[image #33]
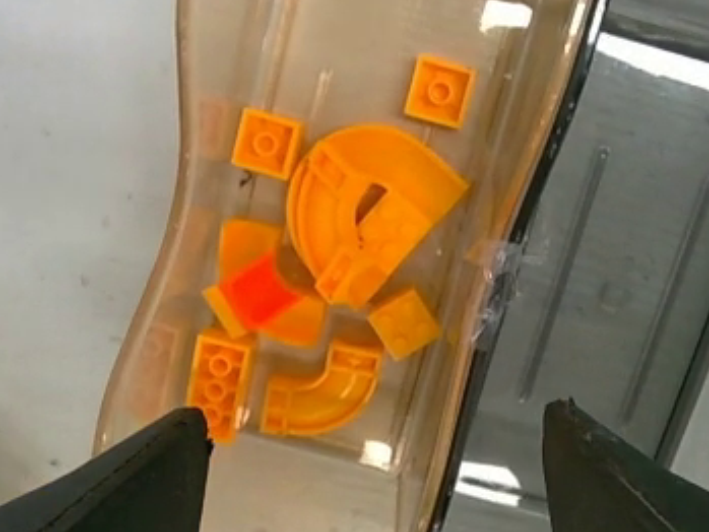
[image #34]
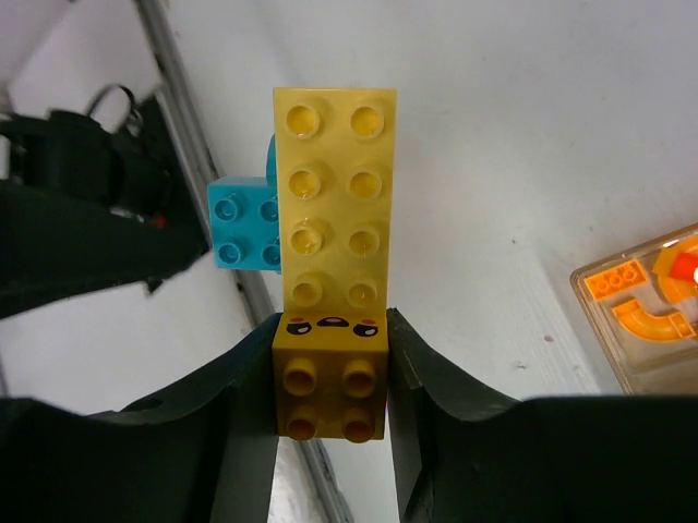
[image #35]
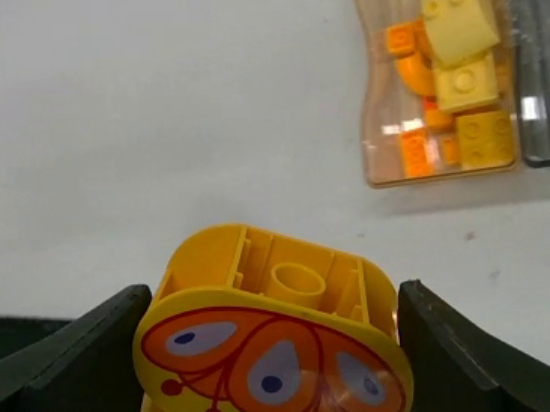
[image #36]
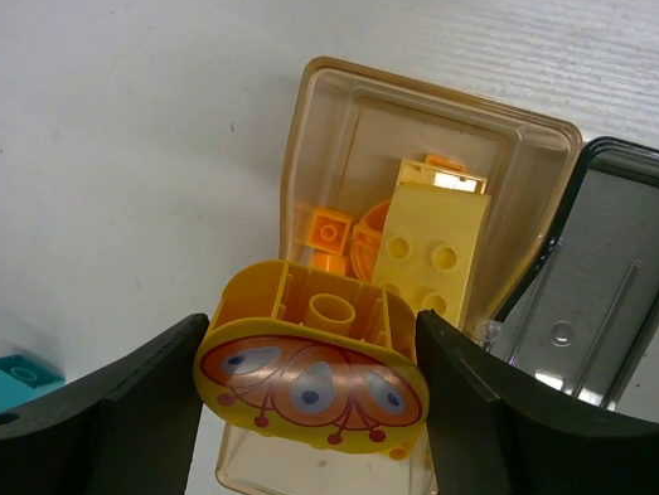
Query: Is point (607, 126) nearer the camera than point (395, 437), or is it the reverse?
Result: Point (395, 437)
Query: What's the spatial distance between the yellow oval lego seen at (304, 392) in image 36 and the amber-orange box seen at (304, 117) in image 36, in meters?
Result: 0.078 m
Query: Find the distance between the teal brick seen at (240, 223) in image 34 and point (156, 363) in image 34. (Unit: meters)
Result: 0.387 m
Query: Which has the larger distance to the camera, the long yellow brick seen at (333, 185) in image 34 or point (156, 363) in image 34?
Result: Point (156, 363) in image 34
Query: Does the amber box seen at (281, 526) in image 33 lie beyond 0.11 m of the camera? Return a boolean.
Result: True
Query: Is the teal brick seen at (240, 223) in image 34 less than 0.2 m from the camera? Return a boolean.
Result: True
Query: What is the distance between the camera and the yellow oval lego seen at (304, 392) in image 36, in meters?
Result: 0.118 m
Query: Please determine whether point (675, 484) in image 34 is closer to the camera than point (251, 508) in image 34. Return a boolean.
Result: True
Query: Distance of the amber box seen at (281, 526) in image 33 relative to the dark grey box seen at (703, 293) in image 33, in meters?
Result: 0.151 m
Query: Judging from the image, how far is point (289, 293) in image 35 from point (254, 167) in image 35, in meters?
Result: 0.306 m
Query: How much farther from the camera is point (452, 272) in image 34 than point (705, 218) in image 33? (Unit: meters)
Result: 0.098 m
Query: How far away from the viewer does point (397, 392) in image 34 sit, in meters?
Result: 0.097 m
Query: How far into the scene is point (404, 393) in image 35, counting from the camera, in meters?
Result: 0.123 m
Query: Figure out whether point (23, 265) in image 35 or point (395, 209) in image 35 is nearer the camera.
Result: Point (395, 209) in image 35
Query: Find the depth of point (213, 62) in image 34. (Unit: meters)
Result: 0.438 m
